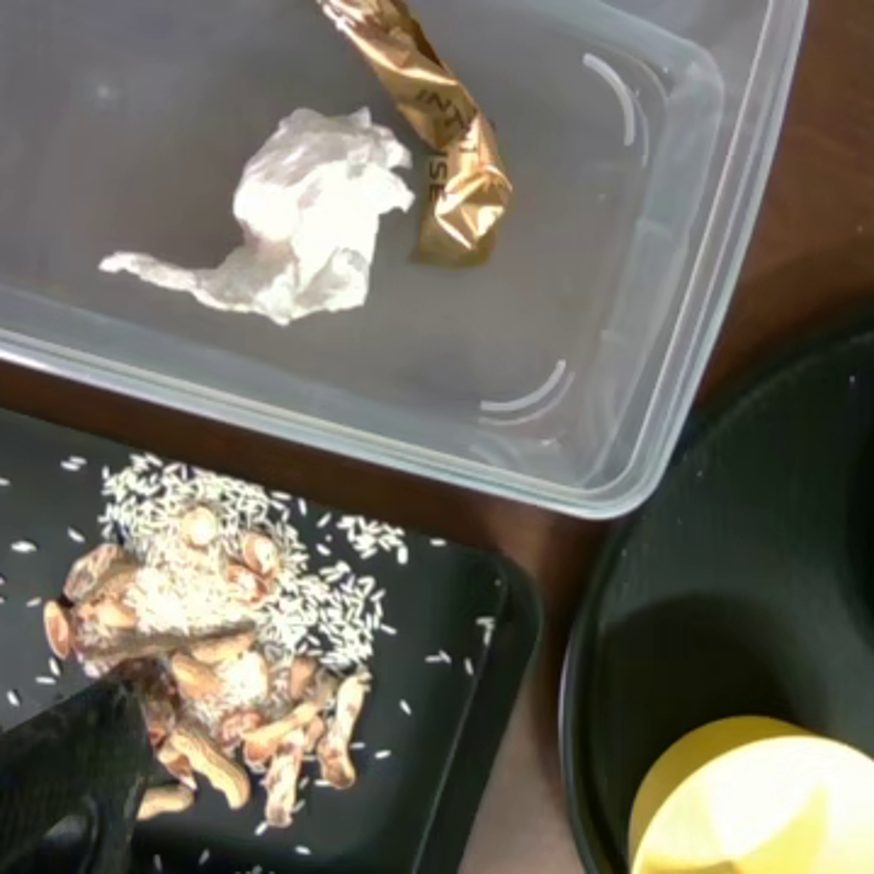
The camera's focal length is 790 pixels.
the black tray at pixel (727, 627) lateral side vs the fingertips: right
tool tip to the white tissue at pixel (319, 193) along axis: 19.9 cm
gripper move toward the brown-gold wrapper: left by 2.5 cm / up by 3.0 cm / forward by 22.6 cm
the black tray at pixel (727, 627) camera range: 34.7 cm
the white tissue horizontal side vs hand: left
